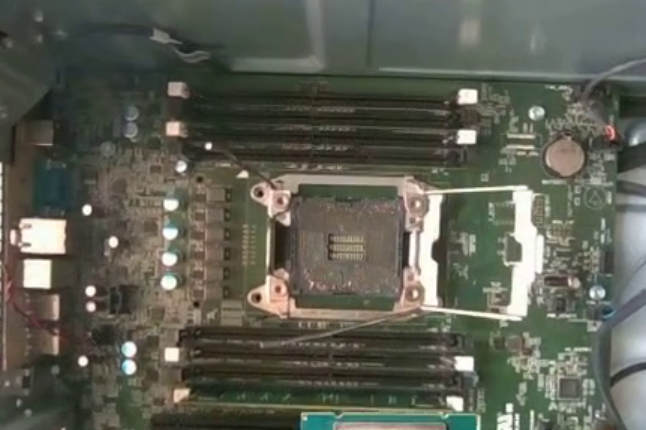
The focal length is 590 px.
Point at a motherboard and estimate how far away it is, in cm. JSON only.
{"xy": [297, 246], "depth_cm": 31.5}
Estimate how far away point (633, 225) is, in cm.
33.3
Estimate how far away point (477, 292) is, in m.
0.32
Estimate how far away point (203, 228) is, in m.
0.32
